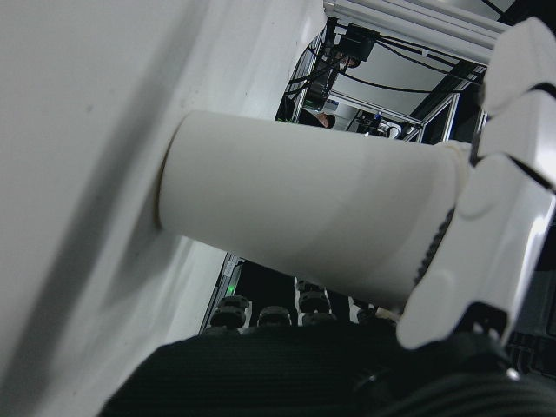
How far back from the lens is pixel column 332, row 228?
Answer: 13 centimeters
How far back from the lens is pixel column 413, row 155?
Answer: 13 centimeters
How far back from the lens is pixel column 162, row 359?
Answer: 9 centimeters
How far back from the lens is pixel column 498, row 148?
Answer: 8 centimeters
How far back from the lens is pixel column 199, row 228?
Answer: 15 centimeters
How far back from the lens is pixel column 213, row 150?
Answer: 15 centimeters
